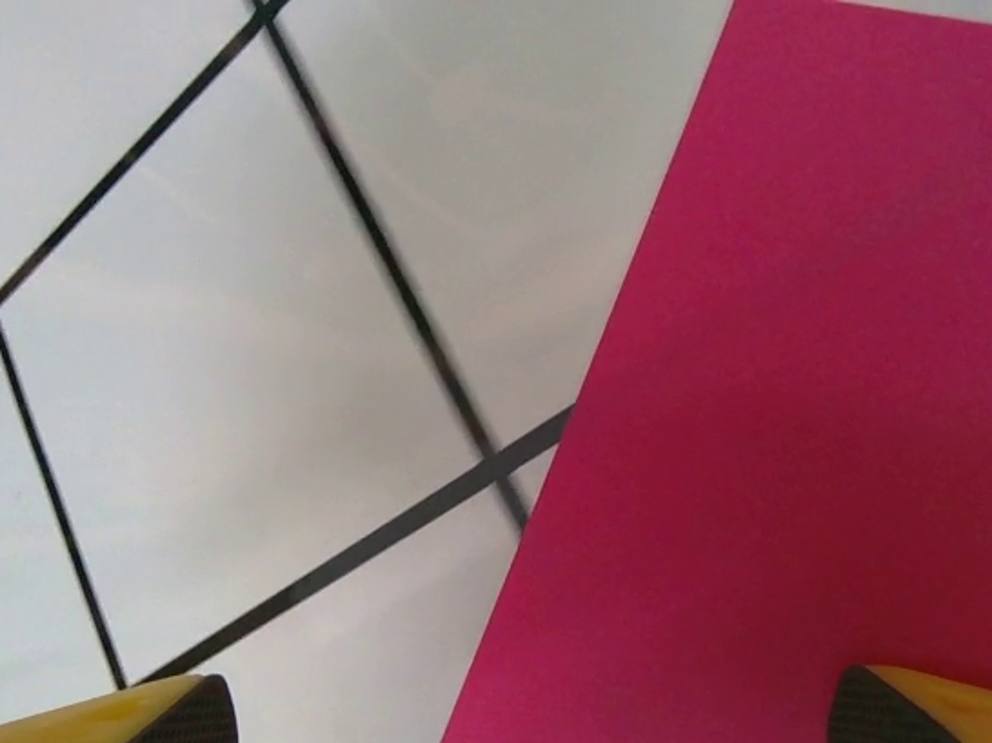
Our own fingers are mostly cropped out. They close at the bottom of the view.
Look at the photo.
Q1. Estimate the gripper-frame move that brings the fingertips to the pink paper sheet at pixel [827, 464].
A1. In the tool frame, the offset from the fingertips to the pink paper sheet at pixel [827, 464] is 4 cm right, 3 cm up and 2 cm forward.

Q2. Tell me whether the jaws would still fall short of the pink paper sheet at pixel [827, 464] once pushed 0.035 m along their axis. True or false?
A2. False.

